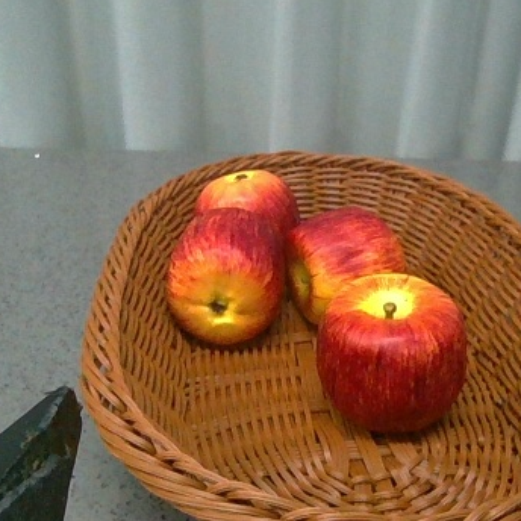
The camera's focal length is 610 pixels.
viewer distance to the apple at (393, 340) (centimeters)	24.5
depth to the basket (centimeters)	17.9
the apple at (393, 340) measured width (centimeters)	6.4
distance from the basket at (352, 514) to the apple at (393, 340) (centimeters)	8.3
